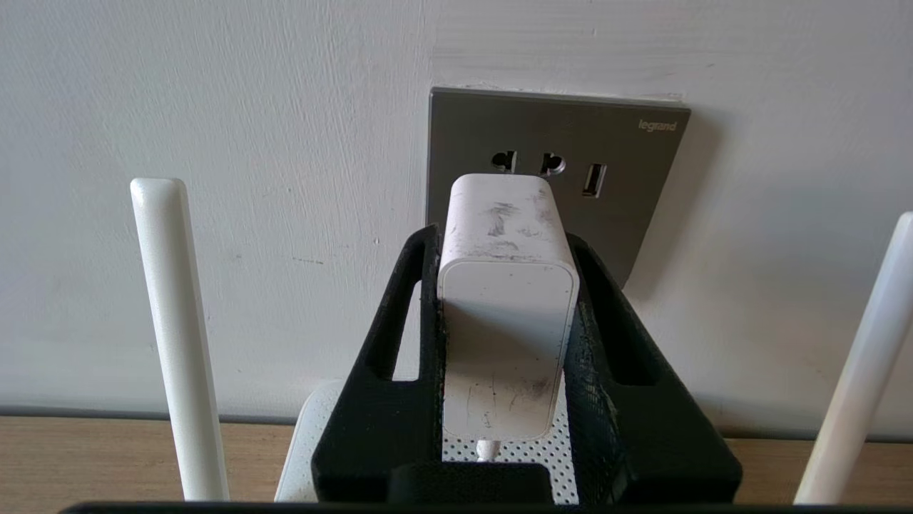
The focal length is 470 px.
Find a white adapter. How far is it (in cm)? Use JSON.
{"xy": [508, 299], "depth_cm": 9.8}
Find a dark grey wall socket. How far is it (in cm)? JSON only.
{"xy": [557, 170], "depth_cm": 16.9}
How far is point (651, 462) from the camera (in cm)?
6.6
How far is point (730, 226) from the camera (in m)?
0.195
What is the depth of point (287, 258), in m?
0.203
